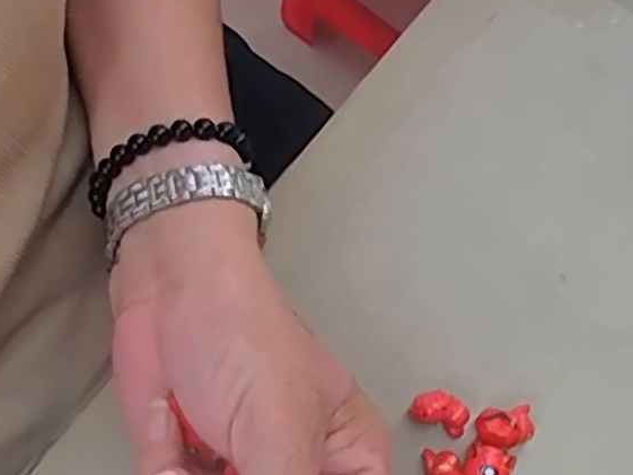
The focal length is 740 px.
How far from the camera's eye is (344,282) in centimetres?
28.3

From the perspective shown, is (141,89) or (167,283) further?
(141,89)

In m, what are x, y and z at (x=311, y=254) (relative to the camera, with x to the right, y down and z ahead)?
(-0.002, 0.007, 0.285)

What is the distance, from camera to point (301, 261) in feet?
0.931

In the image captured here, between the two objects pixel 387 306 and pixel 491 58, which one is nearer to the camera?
pixel 387 306

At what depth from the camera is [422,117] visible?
0.303 metres

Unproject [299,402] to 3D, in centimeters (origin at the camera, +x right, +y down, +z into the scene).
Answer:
(-0.5, 5.0, 22.2)

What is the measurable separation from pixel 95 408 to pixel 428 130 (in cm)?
17.1

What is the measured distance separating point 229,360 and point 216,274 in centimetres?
3.1

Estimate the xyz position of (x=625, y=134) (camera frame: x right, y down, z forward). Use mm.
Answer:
(124, -41, 294)

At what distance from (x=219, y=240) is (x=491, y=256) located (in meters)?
0.107

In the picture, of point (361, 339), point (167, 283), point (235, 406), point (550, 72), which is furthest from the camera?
point (550, 72)

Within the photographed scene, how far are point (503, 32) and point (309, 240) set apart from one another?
12.4cm

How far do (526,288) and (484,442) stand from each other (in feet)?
0.204

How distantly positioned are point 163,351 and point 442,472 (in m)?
0.105

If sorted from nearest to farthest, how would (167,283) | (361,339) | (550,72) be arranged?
1. (167,283)
2. (361,339)
3. (550,72)

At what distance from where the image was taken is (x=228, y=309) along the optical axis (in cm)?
23.1

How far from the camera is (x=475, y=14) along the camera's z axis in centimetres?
32.0

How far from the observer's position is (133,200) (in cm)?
26.8

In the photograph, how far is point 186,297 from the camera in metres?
0.240

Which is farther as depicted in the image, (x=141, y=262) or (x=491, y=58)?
(x=491, y=58)

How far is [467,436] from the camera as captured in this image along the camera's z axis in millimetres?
270

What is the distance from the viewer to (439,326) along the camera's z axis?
0.279 meters
